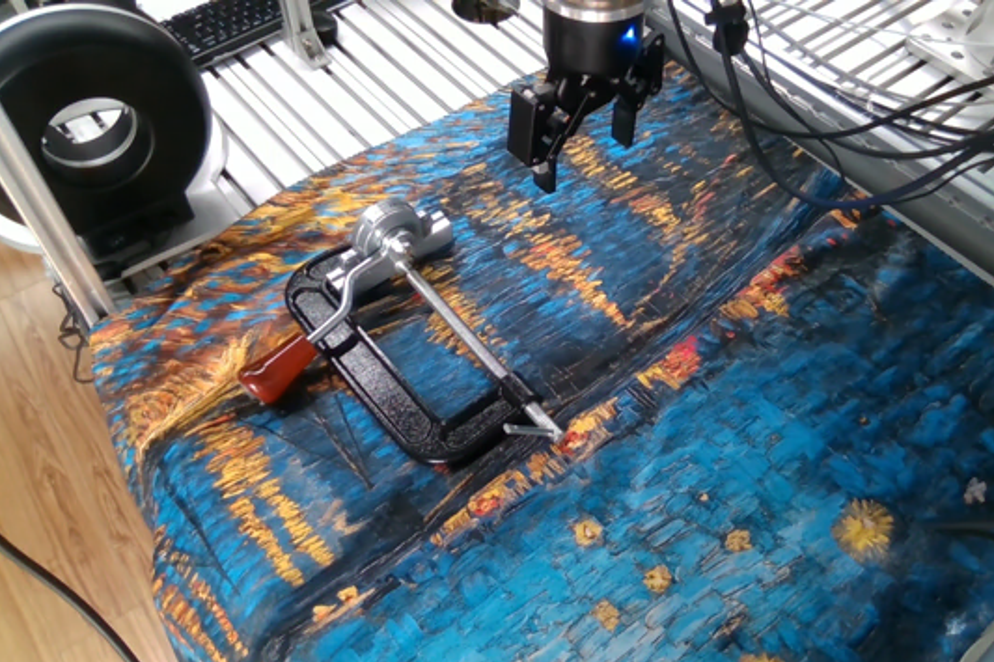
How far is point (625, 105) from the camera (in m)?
0.730
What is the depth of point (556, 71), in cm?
64.0
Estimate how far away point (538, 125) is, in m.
0.650
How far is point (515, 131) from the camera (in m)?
0.668
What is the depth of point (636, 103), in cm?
71.8
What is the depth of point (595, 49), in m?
0.614
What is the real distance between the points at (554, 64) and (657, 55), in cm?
10.4
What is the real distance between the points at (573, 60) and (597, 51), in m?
0.020
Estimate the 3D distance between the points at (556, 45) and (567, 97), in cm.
4.4
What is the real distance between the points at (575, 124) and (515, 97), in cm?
5.5
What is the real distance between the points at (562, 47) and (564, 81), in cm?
2.8
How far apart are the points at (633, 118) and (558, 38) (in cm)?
13.3
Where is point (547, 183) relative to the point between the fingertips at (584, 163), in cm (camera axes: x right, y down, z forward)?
-3.2, 2.3, -3.0
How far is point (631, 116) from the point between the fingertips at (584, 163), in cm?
5.5
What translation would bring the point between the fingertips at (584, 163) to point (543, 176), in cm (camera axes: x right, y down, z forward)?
-3.5, 1.8, -3.9
